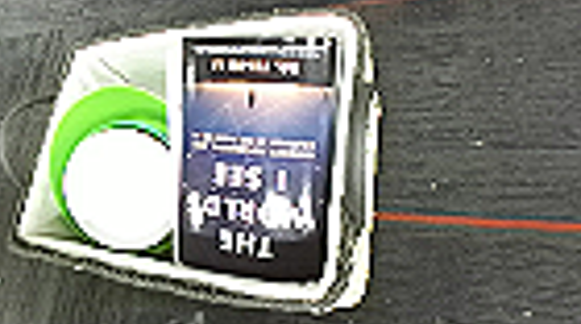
- distant one of pixel [43, 43], pixel [462, 114]: pixel [43, 43]
- distant one of pixel [342, 2], pixel [516, 263]: pixel [342, 2]
- distant one of pixel [60, 180], pixel [118, 313]: pixel [118, 313]
